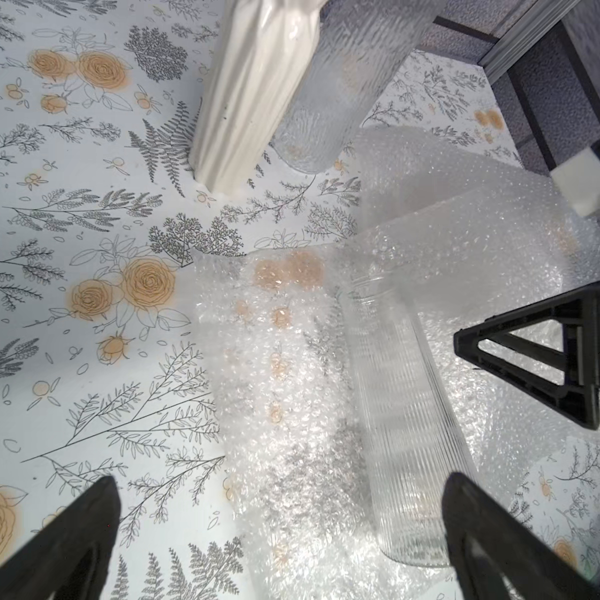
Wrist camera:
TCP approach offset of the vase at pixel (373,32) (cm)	23.9
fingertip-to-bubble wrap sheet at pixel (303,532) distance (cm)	20.9
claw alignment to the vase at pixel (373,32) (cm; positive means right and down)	(7.1, -13.9)
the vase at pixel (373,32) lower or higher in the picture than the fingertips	higher
